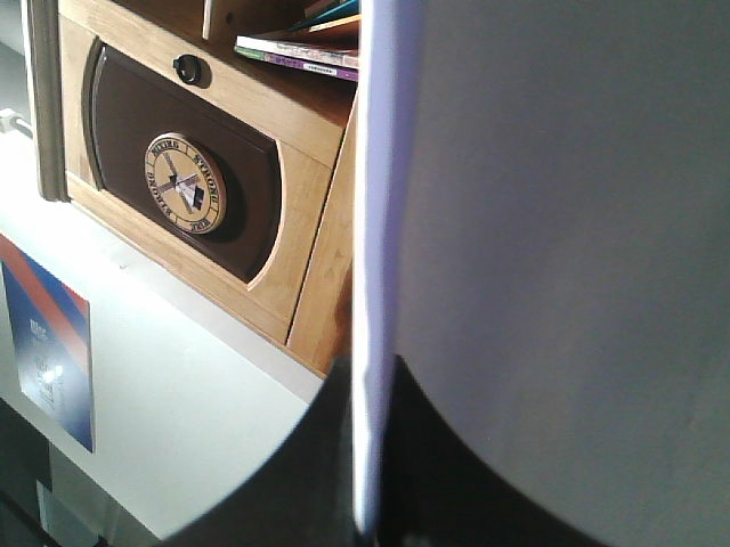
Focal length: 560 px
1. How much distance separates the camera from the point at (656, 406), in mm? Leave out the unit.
255
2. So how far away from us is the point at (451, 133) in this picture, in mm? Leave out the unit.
223
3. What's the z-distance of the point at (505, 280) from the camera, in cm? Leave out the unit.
22.7
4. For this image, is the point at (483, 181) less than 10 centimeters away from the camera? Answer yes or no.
no
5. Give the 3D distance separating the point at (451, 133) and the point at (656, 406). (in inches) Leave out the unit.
6.1
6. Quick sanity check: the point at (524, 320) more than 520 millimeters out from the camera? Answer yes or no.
no
